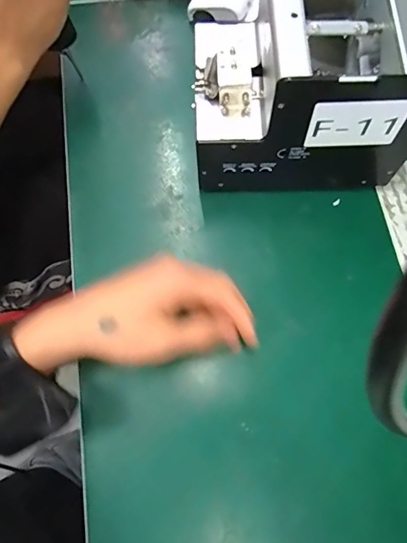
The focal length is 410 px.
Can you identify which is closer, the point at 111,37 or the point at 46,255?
the point at 111,37

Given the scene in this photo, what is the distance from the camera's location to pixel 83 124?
43.9cm

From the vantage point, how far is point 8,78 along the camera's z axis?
35.4cm

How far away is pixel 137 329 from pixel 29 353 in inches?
2.95

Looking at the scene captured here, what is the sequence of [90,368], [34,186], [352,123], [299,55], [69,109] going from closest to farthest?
[299,55], [352,123], [90,368], [69,109], [34,186]

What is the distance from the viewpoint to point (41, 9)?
33.3 centimetres

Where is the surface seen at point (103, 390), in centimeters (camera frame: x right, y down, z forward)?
(-8.3, 9.9, 35.0)

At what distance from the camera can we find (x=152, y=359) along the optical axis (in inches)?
11.77

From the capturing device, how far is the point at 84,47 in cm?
45.0

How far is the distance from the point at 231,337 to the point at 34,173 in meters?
0.35

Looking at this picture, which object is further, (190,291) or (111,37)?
(111,37)

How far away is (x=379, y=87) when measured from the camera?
0.27 m

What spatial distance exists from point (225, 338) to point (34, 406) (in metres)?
0.14

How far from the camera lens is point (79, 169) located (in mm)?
431

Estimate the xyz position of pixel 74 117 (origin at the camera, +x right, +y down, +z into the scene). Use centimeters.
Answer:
(-13.5, -16.1, 43.9)

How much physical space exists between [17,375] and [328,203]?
30.6cm

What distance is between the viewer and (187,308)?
30.3cm

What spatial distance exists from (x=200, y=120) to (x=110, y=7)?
245 millimetres

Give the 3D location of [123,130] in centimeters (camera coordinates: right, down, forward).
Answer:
(-8.4, -15.0, 44.2)

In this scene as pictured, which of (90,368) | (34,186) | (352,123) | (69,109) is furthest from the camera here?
(34,186)

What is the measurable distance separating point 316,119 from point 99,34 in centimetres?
29.2

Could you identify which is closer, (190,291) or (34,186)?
(190,291)

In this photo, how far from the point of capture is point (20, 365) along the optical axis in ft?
0.94
